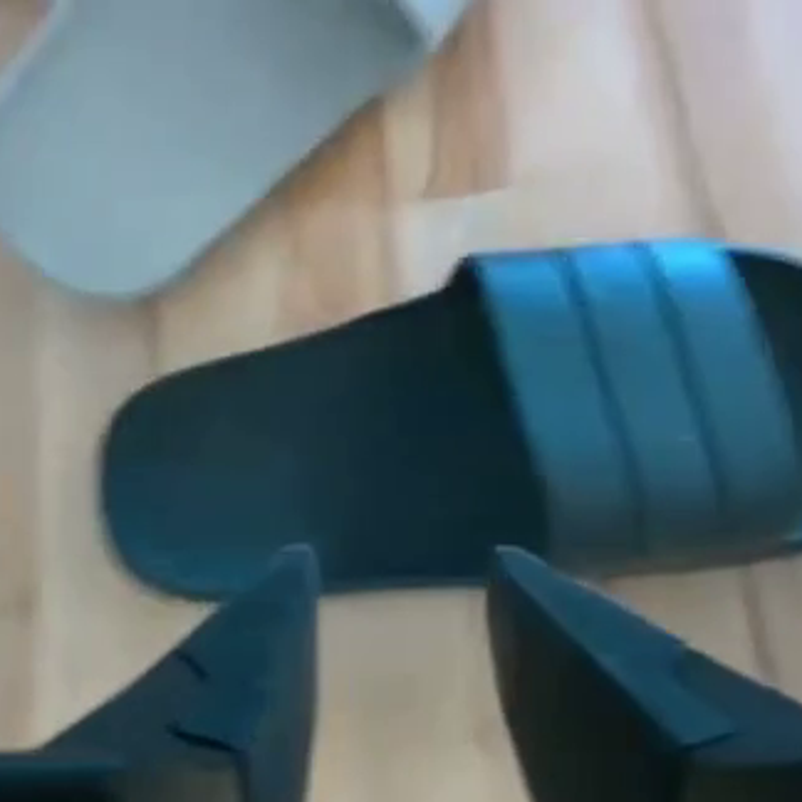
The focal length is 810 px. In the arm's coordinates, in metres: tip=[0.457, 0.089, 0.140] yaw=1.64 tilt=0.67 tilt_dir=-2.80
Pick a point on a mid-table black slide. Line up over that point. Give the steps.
Mid-table black slide: pixel (642, 407)
Spot straight below the gripper: (483, 639)
Gap right in the picture ~ 0.044 m
Gap up in the picture ~ 0.051 m
Picture right, in the arm's axes = (cos(yaw), sin(yaw)) = (cos(1.64), sin(1.64)) = (-0.069, 0.998)
Picture up, in the arm's axes = (-sin(yaw), cos(yaw)) = (-0.998, -0.069)
Move = gap right * picture right + gap up * picture up = 0.044 * (-0.069, 0.998) + 0.051 * (-0.998, -0.069) = (-0.054, 0.040) m
Goal = tip + move = (0.457, 0.089) + (-0.054, 0.040) = (0.403, 0.129) m
Length of the move = sqrt((-0.054)**2 + 0.040**2) = 0.067 m
Lined up before moving (within 0.02 m)? 0.067 >= 0.02, so no
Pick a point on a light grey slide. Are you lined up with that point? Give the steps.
Light grey slide: pixel (219, 63)
Spot straight below the gripper: (483, 639)
Gap right in the picture ~ -0.077 m
Gap up in the picture ~ 0.189 m
Picture right, in the arm's axes = (cos(yaw), sin(yaw)) = (cos(1.64), sin(1.64)) = (-0.069, 0.998)
Picture up, in the arm's axes = (-sin(yaw), cos(yaw)) = (-0.998, -0.069)
Move = gap right * picture right + gap up * picture up = -0.077 * (-0.069, 0.998) + 0.189 * (-0.998, -0.069) = (-0.183, -0.090) m
Goal = tip + move = (0.457, 0.089) + (-0.183, -0.090) = (0.274, -0.001) m
Length of the move = sqrt((-0.183)**2 + (-0.090)**2) = 0.204 m
Lined up (within 0.02 m)? 0.204 >= 0.02, so no
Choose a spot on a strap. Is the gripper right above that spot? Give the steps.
Strap: pixel (632, 345)
Spot straight below the gripper: (483, 639)
Gap right in the picture ~ 0.044 m
Gap up in the picture ~ 0.068 m
Picture right, in the arm's axes = (cos(yaw), sin(yaw)) = (cos(1.64), sin(1.64)) = (-0.069, 0.998)
Picture up, in the arm's axes = (-sin(yaw), cos(yaw)) = (-0.998, -0.069)
Move = gap right * picture right + gap up * picture up = 0.044 * (-0.069, 0.998) + 0.068 * (-0.998, -0.069) = (-0.071, 0.039) m
Goal = tip + move = (0.457, 0.089) + (-0.071, 0.039) = (0.386, 0.128) m
Length of the move = sqrt((-0.071)**2 + 0.039**2) = 0.081 m
Lined up (within 0.02 m)? 0.081 >= 0.02, so no
